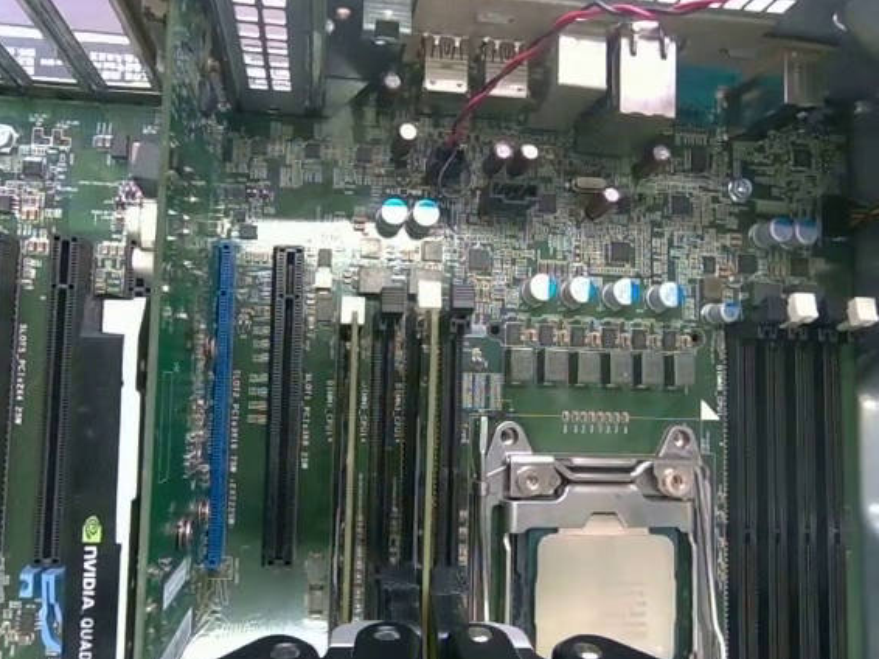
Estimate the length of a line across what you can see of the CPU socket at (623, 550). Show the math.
Actual size ≈ 7.5 cm
Edges: (472, 546), (713, 553)
Size in pixels = √((713 - 472)² + (553 - 546)²) = 241 px
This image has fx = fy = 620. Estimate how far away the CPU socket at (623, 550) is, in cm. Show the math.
Distance = focal length × actual size / size in pixels = 620 × 7.5 / 241 = 19.3 cm
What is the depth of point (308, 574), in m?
0.18
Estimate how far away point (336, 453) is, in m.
0.18
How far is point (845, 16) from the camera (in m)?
0.16
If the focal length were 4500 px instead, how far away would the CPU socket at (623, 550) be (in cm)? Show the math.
Distance = focal length × actual size / size in pixels = 4500 × 7.5 / 241 = 140.0 cm
